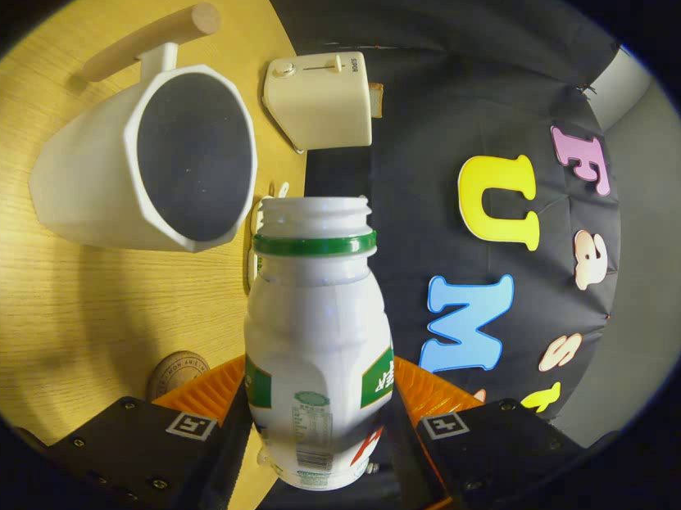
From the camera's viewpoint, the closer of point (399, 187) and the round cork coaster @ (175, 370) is the round cork coaster @ (175, 370).
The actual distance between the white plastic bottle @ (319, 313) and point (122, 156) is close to 3.4in.
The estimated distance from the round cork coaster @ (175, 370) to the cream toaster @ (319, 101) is 17.5in.
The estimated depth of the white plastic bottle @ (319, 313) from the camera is 3.2in.
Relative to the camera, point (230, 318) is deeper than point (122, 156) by 10.2in.
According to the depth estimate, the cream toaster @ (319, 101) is 13.9in from the camera.
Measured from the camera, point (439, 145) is 30.2in away.
